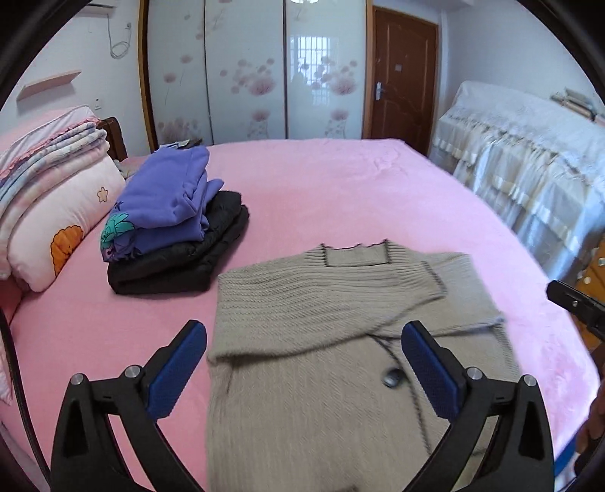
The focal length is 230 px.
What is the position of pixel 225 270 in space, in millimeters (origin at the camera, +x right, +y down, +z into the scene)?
(-154, 26, 456)

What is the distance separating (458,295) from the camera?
37.9 cm

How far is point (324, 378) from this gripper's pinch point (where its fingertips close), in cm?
20.4

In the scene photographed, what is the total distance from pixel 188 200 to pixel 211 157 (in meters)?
0.919

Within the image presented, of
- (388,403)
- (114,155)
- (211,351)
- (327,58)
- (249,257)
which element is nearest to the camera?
(388,403)

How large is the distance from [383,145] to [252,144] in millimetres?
805

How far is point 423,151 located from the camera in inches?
99.97

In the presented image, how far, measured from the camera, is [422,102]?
83.61 inches

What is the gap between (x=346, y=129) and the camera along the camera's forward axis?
1.891 metres

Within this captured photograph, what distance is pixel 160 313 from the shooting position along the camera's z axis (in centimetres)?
36.6

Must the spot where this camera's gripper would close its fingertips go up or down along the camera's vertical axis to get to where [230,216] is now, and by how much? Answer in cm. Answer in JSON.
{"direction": "up", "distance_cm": 12.3}

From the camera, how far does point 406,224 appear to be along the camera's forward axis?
0.573m

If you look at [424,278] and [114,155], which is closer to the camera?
[424,278]

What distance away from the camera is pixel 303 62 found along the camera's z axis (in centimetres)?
146.8

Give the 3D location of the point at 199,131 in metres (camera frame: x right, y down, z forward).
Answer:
(-0.973, -1.198, 1.825)

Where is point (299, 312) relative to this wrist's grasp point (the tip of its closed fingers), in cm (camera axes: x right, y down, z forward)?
(-0.3, 5.4, 23.9)

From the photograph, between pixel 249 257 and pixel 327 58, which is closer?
pixel 249 257

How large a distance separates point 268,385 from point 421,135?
124.96 inches

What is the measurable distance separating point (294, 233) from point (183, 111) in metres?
2.048

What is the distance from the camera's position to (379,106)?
7.239 feet

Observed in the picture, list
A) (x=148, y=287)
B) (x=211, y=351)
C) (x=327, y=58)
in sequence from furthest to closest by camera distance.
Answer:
(x=327, y=58)
(x=148, y=287)
(x=211, y=351)

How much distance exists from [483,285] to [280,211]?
54.4 cm

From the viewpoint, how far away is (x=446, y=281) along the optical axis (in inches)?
16.01

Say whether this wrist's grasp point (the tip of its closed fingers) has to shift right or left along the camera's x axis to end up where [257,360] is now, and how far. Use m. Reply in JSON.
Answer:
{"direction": "left", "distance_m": 0.063}

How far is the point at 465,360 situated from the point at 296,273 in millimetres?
343

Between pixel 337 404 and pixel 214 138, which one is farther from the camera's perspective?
pixel 214 138

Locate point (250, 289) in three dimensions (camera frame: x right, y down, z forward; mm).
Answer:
(-92, 58, 406)
